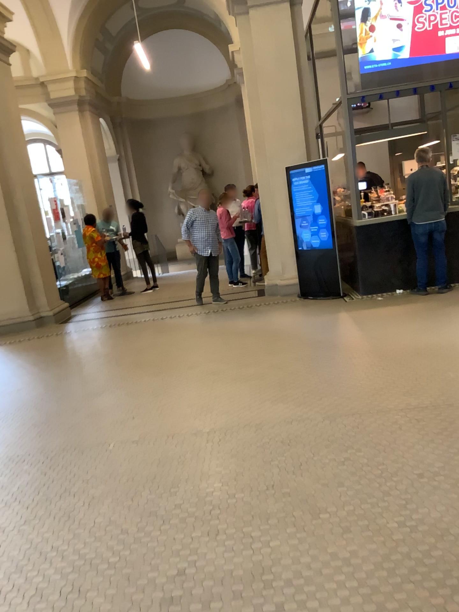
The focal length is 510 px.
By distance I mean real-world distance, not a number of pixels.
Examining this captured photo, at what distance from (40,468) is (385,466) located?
2049mm

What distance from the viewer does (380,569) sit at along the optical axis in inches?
77.4

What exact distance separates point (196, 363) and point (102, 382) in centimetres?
87

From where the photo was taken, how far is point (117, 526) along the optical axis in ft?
8.13

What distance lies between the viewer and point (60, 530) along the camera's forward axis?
251 cm

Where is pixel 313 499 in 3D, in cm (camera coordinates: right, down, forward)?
(40, 93, 246)

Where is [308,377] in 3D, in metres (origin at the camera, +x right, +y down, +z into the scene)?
(0.62, 0.58, 4.07)

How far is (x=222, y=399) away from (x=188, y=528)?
1.54 meters

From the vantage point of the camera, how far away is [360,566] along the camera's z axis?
199cm

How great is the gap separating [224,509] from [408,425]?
124 cm

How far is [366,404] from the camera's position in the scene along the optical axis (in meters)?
3.43

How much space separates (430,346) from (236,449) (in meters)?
2.12

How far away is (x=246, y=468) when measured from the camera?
9.28ft

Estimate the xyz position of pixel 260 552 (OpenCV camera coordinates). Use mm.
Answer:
(126, 1038, 2152)

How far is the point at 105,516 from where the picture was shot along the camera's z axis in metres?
2.57

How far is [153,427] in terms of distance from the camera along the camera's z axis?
355 centimetres

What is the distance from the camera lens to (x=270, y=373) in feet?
14.1
